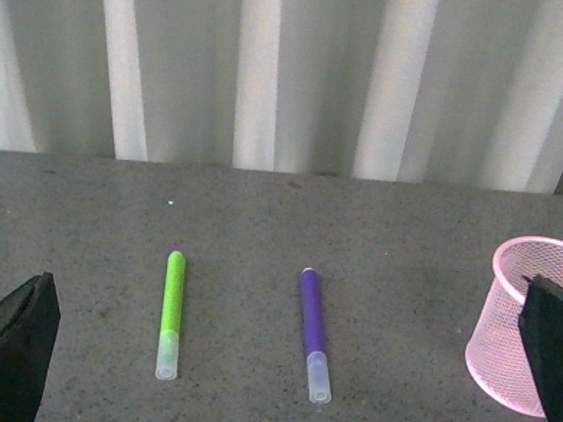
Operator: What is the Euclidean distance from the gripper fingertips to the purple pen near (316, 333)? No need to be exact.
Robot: ~38 centimetres
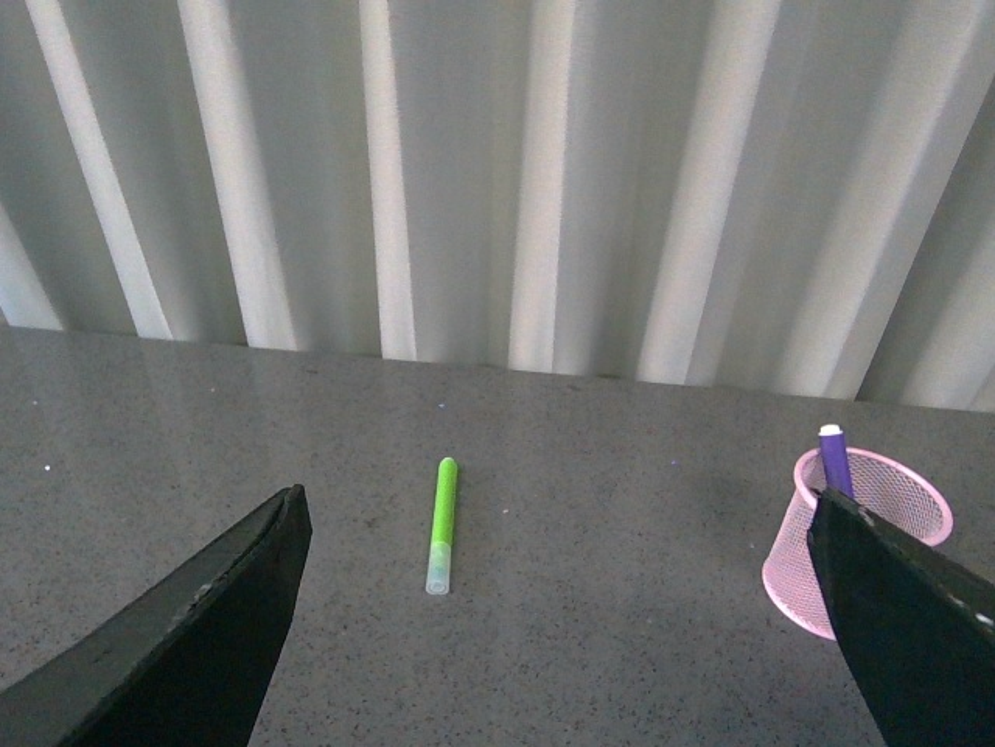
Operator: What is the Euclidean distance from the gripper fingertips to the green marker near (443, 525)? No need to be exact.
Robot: ~38 centimetres
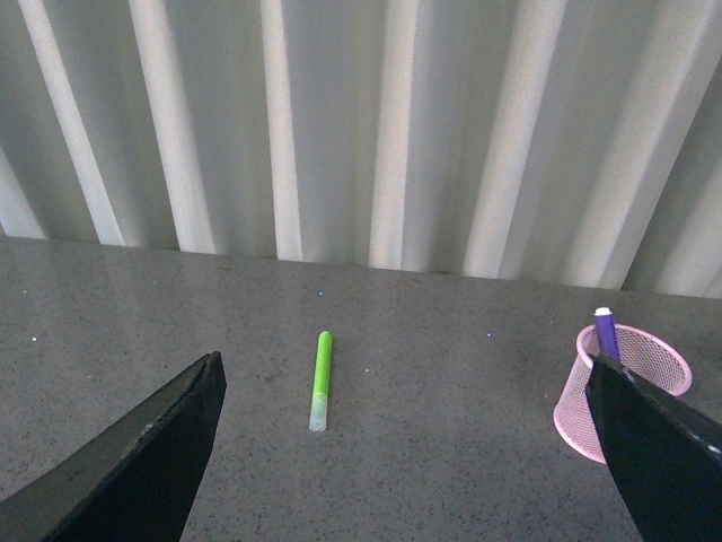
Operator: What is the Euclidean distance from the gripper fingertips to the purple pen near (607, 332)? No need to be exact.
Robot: ~37 centimetres
